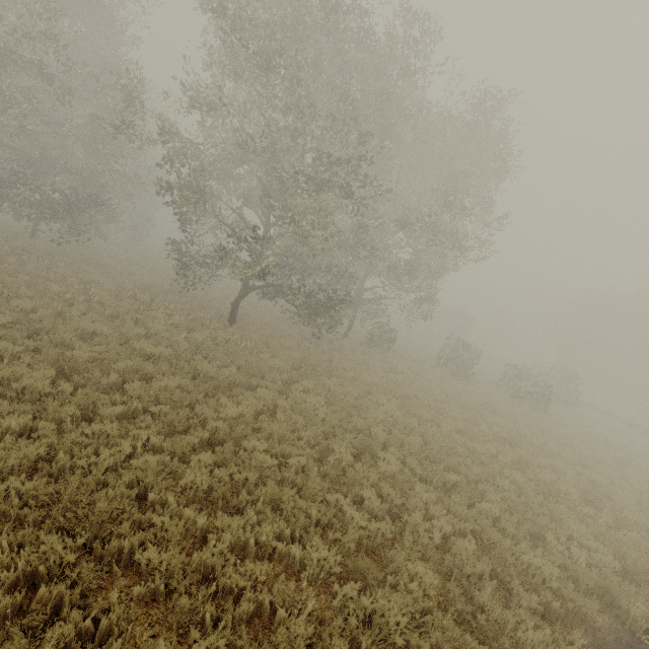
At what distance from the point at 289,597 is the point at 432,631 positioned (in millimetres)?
2141

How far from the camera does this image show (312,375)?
45.1ft

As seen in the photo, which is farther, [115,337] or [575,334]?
[575,334]

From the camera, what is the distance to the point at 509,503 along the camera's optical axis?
8664mm

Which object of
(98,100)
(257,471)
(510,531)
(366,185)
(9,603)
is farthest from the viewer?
(98,100)

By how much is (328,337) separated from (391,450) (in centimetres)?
1362

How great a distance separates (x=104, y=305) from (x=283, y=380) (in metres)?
8.41

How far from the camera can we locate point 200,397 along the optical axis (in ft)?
29.7

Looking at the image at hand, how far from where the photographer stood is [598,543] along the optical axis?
26.5 ft

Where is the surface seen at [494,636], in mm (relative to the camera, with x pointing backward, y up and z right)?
(-4980, -4786, 2607)

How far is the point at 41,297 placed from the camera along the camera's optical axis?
12047mm

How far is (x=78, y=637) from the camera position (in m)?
3.54

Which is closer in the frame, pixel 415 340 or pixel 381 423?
pixel 381 423

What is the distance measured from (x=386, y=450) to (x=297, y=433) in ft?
9.96

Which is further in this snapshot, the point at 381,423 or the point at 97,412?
the point at 381,423

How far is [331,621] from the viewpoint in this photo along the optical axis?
4.37 metres

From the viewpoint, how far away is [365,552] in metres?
6.10

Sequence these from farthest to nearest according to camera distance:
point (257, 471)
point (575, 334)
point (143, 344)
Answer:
point (575, 334)
point (143, 344)
point (257, 471)

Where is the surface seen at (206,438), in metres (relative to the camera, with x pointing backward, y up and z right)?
(-7.46, -2.62, -2.72)

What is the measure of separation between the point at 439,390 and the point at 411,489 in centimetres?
1097

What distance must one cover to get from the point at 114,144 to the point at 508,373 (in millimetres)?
30839

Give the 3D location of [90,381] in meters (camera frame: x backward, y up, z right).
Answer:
(-7.98, -1.41, -5.75)

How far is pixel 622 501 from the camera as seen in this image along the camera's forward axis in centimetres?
1118
